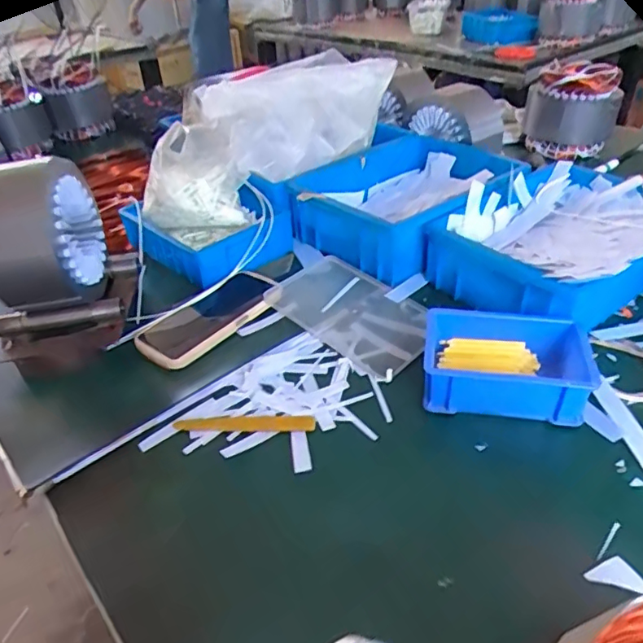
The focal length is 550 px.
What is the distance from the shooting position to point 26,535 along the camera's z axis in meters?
1.36

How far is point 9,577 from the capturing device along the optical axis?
138.0 centimetres

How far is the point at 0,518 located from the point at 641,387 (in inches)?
59.07

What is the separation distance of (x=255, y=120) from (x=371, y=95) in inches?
6.60

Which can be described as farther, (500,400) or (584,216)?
(584,216)

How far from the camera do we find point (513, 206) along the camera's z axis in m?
0.72

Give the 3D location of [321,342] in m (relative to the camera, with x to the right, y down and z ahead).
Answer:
(0.000, 0.023, 0.600)

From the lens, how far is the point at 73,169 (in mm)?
608

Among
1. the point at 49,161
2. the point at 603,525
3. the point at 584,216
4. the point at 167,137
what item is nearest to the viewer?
the point at 603,525

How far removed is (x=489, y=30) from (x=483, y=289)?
1294mm

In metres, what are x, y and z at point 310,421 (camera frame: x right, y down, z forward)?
(-0.010, 0.092, 0.506)

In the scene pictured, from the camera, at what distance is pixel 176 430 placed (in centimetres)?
51.4

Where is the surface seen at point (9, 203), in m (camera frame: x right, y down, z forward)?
(-0.308, -0.116, 0.540)

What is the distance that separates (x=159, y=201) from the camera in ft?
2.35

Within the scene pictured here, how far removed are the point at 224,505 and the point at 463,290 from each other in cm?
36.8

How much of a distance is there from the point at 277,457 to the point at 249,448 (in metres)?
0.03

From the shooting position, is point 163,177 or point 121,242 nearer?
point 163,177

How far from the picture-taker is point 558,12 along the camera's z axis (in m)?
1.41

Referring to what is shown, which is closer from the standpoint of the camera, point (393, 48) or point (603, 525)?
point (603, 525)

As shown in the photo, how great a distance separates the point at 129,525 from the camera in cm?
43.6

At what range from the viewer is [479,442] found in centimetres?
48.4

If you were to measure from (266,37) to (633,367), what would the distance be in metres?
1.93

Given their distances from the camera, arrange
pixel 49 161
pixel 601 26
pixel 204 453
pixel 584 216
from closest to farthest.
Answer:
pixel 204 453
pixel 49 161
pixel 584 216
pixel 601 26
